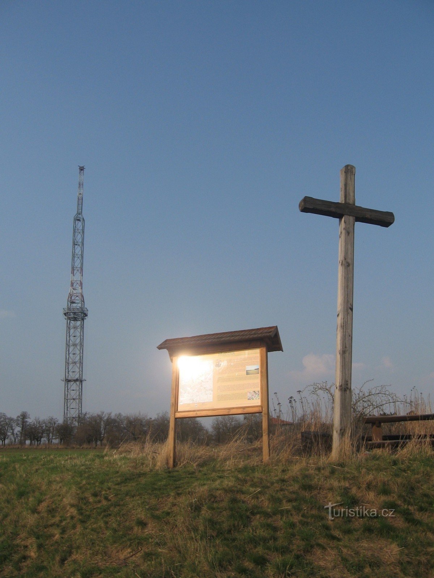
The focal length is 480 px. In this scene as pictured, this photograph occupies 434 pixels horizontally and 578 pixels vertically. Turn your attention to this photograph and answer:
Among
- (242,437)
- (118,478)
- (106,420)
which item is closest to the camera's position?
(118,478)

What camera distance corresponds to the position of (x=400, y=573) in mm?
5863

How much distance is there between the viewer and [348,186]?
11.7 m

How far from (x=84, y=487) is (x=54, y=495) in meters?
0.65

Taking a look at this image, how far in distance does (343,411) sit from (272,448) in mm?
1953

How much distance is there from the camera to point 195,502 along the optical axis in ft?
26.3

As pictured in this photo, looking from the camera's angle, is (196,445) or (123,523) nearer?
(123,523)

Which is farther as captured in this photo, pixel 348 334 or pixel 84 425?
pixel 84 425

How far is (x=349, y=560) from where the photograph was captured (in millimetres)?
6145

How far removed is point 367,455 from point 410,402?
13.5 feet

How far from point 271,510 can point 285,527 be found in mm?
509

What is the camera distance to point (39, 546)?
8.08 m

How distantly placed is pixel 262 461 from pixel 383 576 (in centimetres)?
468

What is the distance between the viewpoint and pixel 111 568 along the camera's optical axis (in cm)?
692

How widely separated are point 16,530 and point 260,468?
4650 mm

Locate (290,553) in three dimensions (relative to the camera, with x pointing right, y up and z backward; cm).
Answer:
(98, -355, -647)

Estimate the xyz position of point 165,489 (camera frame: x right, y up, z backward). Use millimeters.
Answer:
(-970, -3754, -9008)

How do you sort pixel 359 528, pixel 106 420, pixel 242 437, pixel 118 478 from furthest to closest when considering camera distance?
pixel 106 420 → pixel 242 437 → pixel 118 478 → pixel 359 528

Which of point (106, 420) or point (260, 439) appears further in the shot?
point (106, 420)

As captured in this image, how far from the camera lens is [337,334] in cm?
1088

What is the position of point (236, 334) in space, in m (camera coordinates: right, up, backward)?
(0.47, -1.10, -11.62)

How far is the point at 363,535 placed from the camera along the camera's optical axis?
21.9 ft

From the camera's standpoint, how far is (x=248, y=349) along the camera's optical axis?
11.5 metres
